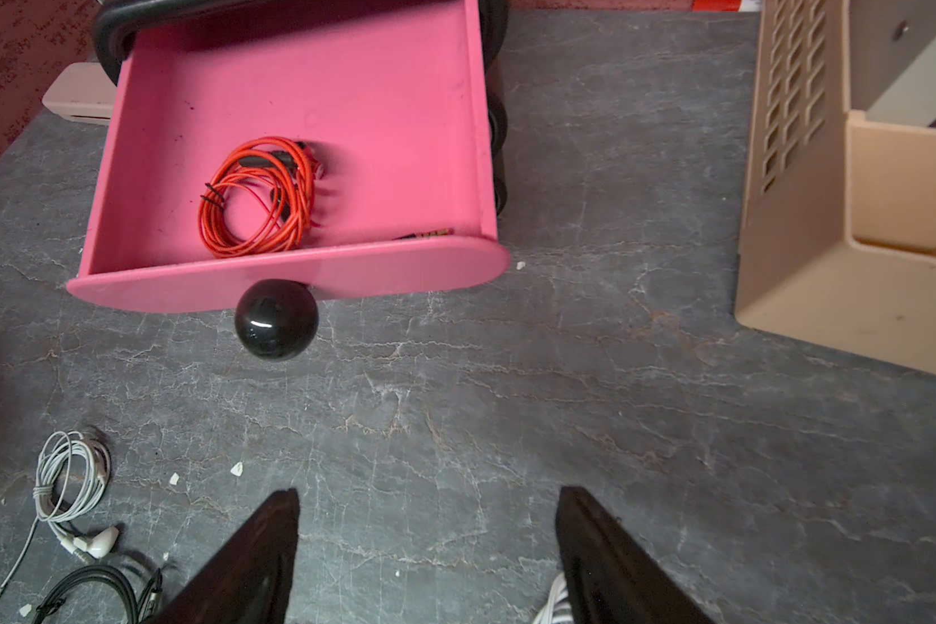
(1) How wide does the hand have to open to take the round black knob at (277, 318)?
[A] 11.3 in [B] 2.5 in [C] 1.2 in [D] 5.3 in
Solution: [C] 1.2 in
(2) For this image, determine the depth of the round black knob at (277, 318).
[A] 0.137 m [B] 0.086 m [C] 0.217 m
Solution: [A] 0.137 m
